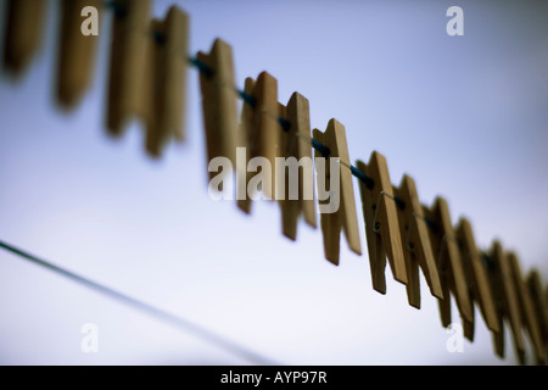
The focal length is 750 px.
between the surface at (323,160) and the surface at (74,55) which is further from camera
surface at (323,160)
Camera distance of the wooden clothespin at (168,81), in millimeters?
362
What's the distance from my viewpoint to the surface at (133,14), in millimeters?
361
distance camera the surface at (78,55)
Answer in millimeters.
328
Quick check: how far is the surface at (78,55) from the wooden clothespin at (168,81), in millimeters?
49
